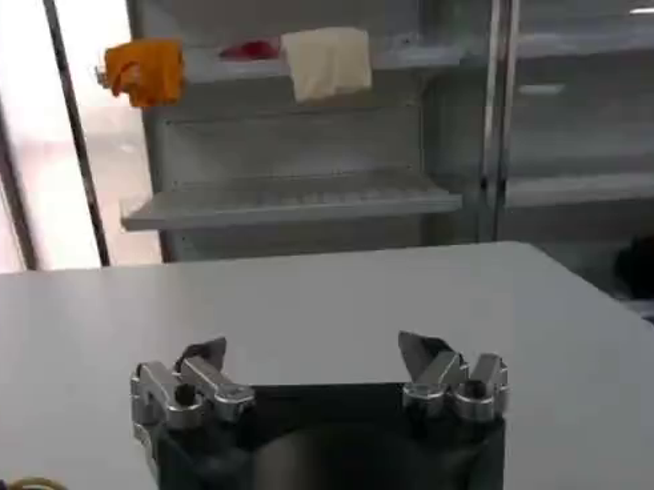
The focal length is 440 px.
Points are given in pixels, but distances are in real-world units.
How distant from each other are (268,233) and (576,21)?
1153 mm

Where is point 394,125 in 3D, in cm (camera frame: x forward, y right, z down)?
(146.9, 22.1, -39.0)

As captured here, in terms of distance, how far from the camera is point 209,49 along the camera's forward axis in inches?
55.56

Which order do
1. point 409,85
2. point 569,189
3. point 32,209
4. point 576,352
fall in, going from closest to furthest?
point 576,352 < point 569,189 < point 409,85 < point 32,209

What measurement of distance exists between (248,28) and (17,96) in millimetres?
960

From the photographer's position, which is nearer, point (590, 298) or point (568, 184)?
point (590, 298)

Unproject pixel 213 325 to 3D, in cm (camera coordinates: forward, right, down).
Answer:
(44.9, -11.7, 8.3)

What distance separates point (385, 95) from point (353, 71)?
0.394 meters

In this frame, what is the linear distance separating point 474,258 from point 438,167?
88.8cm

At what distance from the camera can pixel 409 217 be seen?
1526 millimetres

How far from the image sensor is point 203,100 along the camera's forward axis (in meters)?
1.419

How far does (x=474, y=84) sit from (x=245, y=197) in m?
0.661

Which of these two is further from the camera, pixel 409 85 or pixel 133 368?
pixel 409 85

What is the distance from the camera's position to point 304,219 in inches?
45.54

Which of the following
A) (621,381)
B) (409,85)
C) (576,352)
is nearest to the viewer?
(621,381)

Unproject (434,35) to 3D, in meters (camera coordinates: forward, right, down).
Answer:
(1.355, 0.324, -0.632)

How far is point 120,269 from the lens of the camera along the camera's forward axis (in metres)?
0.616

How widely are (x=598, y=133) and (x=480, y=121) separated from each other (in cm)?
69.0

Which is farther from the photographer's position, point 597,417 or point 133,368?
point 133,368

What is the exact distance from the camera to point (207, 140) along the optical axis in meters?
1.459

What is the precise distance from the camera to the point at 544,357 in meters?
0.372

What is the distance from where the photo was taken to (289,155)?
1484 mm

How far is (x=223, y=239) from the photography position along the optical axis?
1.522m
